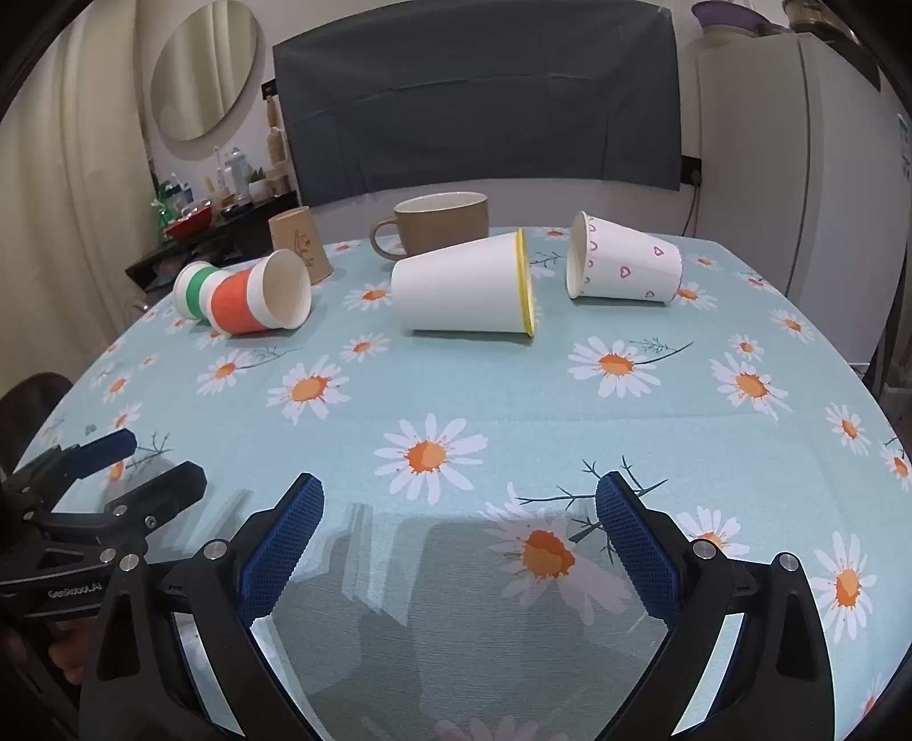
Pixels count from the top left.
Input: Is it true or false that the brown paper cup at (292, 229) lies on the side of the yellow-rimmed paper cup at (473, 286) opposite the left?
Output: false
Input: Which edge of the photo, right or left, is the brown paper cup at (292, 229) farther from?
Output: right
